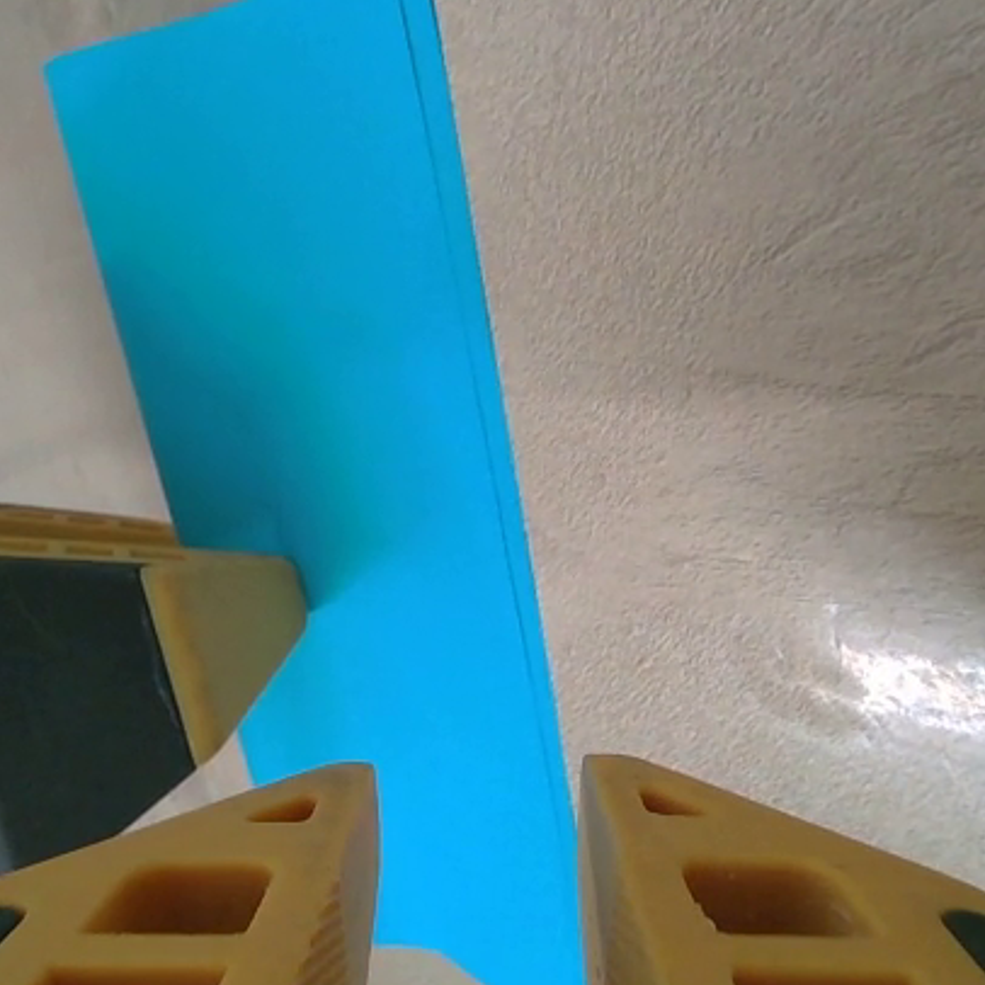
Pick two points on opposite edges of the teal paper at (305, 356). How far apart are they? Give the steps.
Physical span ≈ 19.5 cm
Edges: (232, 5), (429, 948)
Apparent span = sqrt((429 - 232)^2 + (948 - 5)^2) = 963 px
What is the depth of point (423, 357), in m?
0.147
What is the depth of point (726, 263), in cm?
10.4
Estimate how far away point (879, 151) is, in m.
0.088
